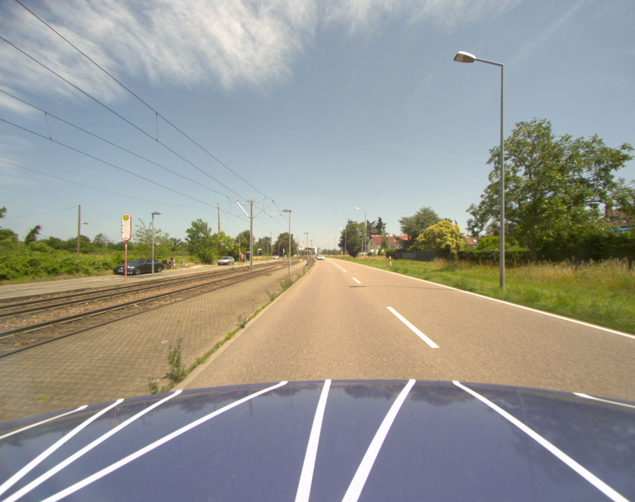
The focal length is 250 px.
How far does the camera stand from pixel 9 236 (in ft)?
156

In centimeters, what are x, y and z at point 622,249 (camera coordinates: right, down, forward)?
(1788, -12, 1372)

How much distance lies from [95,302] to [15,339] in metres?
4.44

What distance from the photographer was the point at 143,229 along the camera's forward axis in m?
27.4

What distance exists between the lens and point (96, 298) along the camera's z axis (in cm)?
1122

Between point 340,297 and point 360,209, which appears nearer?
point 340,297

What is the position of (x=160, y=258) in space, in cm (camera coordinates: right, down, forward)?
(-1757, 84, 2889)

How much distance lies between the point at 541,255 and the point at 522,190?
22.5ft

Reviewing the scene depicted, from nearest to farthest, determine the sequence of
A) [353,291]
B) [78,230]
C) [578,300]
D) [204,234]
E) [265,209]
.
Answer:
1. [578,300]
2. [353,291]
3. [265,209]
4. [78,230]
5. [204,234]

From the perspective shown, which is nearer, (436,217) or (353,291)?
(353,291)

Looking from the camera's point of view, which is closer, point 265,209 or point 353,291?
point 353,291

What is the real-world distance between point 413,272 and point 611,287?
1052cm

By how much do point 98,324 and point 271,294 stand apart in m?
5.15

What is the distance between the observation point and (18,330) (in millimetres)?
6330

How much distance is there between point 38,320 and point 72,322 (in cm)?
164

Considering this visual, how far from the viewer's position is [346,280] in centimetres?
1508

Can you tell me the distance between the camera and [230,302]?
847 centimetres

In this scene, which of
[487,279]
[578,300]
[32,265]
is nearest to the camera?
[578,300]

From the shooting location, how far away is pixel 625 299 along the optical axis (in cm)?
686

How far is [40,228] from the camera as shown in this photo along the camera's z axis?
2044 inches

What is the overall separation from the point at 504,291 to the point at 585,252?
13.6 m

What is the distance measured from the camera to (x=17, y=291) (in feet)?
44.2

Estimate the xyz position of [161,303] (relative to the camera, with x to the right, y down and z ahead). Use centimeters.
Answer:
(-586, 200, 966)
